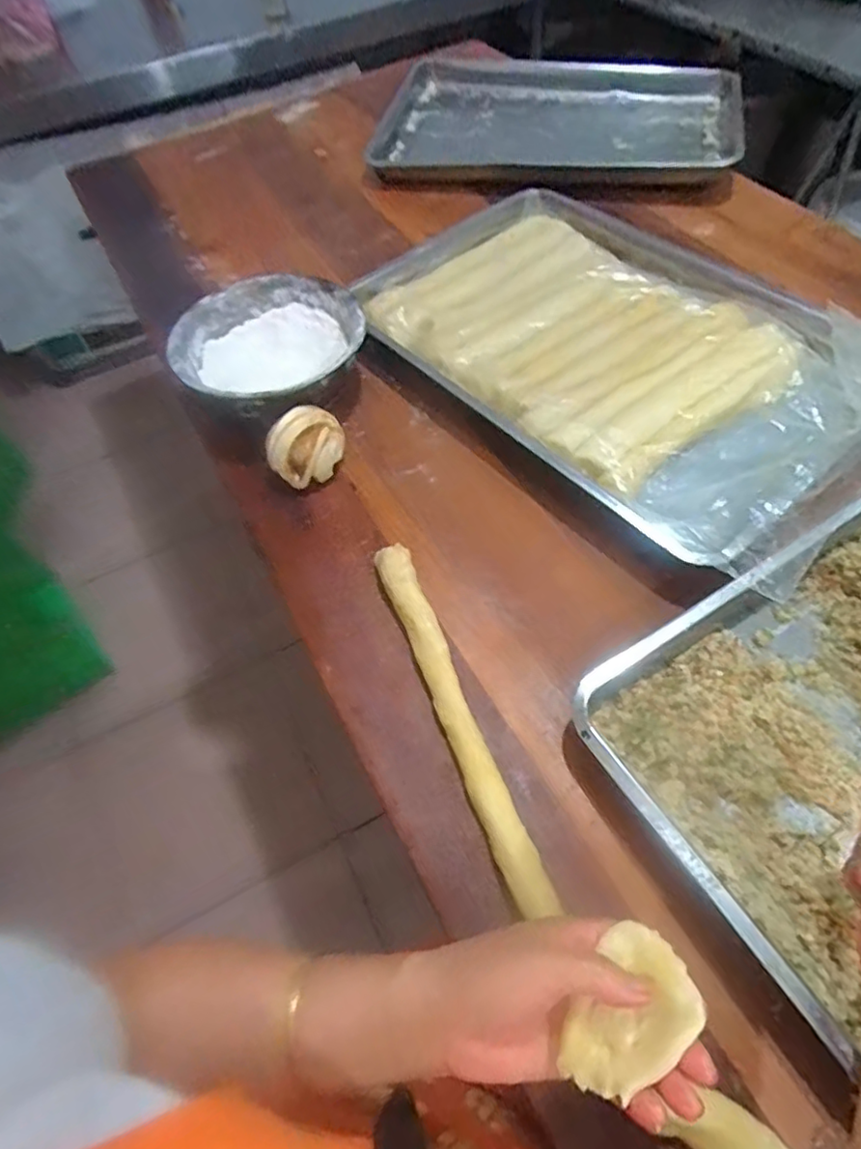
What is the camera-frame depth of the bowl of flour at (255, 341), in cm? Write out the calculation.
Opposite edges: (167, 364), (361, 311)
Actual span parallel to the image plane ≈ 24.7 cm
Apparent span = √((361 − 167)² + (364 − 311)²) = 201 px
Focal length ≈ 600 px
Distance from the camera = focal length × actual span ÷ apparent span = 600 × 24.7 ÷ 201 = 73.7 cm
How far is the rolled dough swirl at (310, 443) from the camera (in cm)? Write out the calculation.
Opposite edges: (305, 405), (305, 489)
Actual span parallel to the image plane ≈ 9.2 cm
Apparent span = 489 − 405 = 84 px
Distance from the camera = focal length × actual span ÷ apparent span = 600 × 9.2 ÷ 84 = 65.7 cm
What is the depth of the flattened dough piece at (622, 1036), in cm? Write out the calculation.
Opposite edges: (656, 930), (584, 1091)
Actual span parallel to the image plane ≈ 9.1 cm
Apparent span = √((656 − 584)² + (1091 − 930)²) = 176 px
Distance from the camera = focal length × actual span ÷ apparent span = 600 × 9.1 ÷ 176 = 31.0 cm
